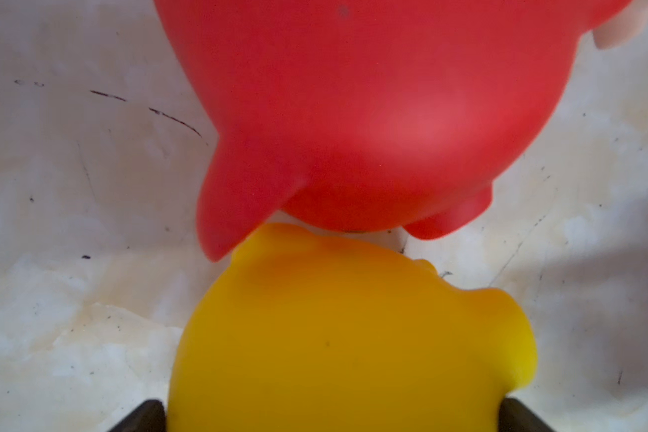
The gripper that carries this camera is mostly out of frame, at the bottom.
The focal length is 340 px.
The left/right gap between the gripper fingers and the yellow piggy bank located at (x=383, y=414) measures 1.2 cm to the right.
